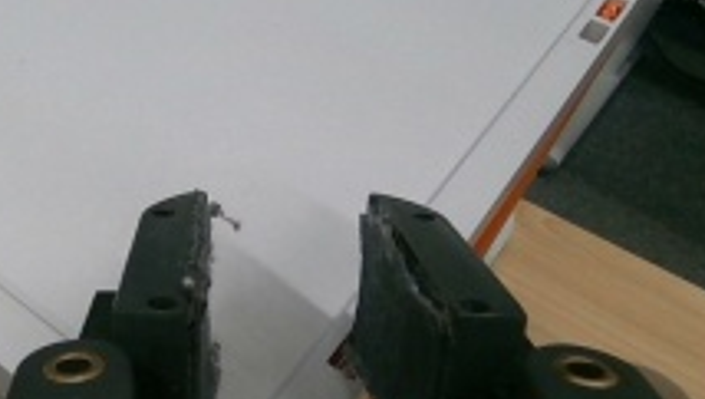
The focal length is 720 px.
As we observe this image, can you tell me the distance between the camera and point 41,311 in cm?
10.2

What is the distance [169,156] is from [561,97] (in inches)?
3.30

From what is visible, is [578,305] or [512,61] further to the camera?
[578,305]

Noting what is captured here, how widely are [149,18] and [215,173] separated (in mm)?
50

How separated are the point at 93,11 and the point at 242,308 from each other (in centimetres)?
8.5

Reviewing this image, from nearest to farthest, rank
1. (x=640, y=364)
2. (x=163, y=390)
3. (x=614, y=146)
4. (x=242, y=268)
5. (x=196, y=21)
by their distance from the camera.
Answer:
(x=163, y=390), (x=242, y=268), (x=196, y=21), (x=640, y=364), (x=614, y=146)

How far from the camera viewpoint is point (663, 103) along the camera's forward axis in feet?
5.211

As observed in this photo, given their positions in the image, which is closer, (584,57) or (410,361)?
(410,361)

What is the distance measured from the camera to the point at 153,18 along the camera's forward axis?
0.520 feet

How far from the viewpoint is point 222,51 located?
155 mm

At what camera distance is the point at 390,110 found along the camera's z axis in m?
0.151

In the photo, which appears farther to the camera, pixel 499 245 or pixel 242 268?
pixel 499 245

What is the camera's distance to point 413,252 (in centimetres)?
8.3

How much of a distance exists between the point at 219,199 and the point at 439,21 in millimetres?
78

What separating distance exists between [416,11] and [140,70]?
69 mm

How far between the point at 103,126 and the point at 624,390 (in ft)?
0.333

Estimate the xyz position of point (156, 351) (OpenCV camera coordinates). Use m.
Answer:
(-0.019, 0.015, 0.067)

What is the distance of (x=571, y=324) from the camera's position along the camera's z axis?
342 mm

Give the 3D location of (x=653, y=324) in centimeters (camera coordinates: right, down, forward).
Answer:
(13.5, 5.8, 35.2)

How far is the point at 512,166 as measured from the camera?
143 millimetres

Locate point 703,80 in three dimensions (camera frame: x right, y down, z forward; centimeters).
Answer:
(72.7, -24.8, 167.6)

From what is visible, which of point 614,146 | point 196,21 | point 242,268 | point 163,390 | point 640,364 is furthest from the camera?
point 614,146

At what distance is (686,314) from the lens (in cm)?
36.0
